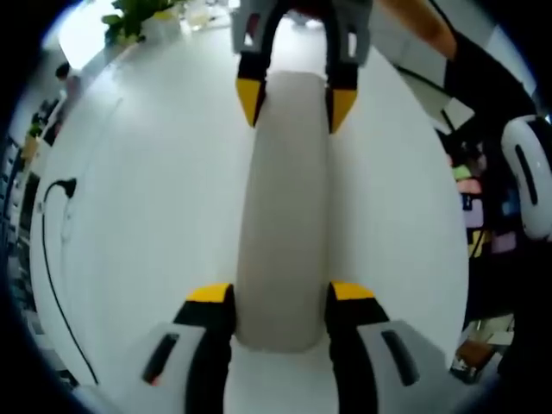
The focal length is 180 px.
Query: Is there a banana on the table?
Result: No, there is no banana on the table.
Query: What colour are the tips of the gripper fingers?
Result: The tips of the gripper fingers are yellow.
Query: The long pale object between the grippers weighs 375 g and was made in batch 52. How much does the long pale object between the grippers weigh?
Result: The long pale object weighs 375 g.
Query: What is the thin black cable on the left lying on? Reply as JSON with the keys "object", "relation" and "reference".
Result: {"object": "black cable", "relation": "on", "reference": "white table"}
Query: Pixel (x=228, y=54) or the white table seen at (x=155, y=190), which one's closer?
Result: white table seen at (x=155, y=190)
